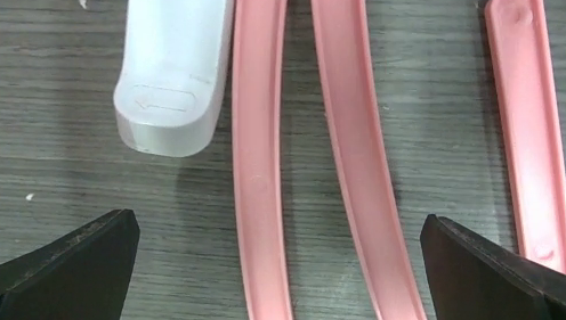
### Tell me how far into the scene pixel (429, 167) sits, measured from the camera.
16.8 cm

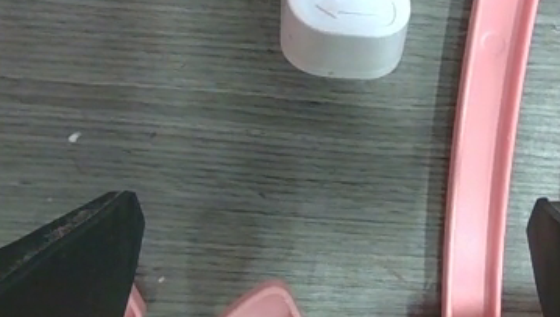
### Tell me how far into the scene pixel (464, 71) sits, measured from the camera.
17.3 cm

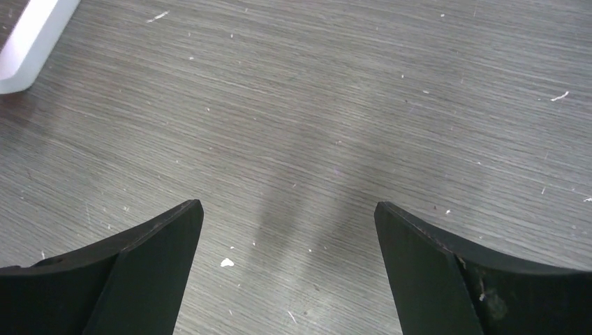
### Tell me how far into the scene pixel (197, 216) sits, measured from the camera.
14.5 cm

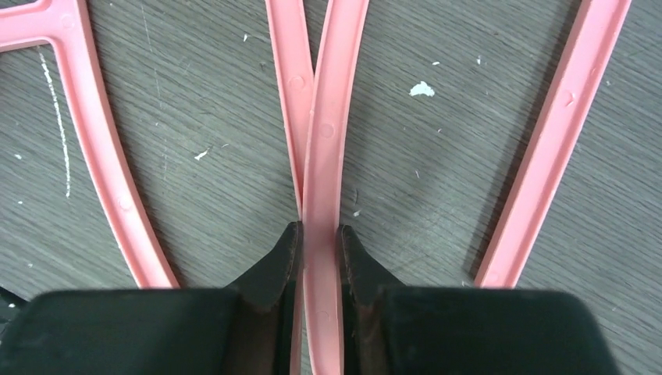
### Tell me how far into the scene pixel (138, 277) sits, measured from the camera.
16.3 cm

